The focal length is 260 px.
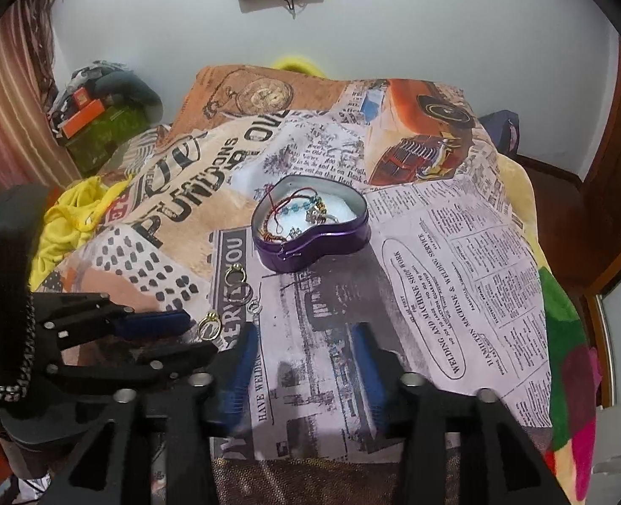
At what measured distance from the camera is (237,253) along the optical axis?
9.43 inches

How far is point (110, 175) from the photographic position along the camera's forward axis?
0.803 meters

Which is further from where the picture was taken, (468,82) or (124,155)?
(468,82)

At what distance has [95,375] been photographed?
0.082 metres

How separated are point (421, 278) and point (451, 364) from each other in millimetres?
73

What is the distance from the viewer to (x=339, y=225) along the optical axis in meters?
0.205

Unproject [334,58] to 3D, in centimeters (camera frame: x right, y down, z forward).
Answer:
(12.7, -98.8, 105.7)

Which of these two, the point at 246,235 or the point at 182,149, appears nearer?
the point at 246,235

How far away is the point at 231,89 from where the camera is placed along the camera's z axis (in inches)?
20.38

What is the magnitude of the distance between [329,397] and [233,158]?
12.11 inches

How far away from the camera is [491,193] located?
279 mm

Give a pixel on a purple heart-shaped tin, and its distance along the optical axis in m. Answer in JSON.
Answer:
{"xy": [311, 244], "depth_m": 0.210}

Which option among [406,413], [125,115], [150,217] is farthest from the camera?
[125,115]

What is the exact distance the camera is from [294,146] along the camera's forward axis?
31.3cm

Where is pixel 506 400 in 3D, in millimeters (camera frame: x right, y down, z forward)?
(128, 93, 112)

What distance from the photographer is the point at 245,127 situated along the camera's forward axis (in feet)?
1.145

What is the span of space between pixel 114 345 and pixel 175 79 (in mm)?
1667

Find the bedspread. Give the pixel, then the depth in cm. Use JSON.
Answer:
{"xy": [459, 257], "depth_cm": 20.0}

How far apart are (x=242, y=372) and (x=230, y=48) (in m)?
1.542
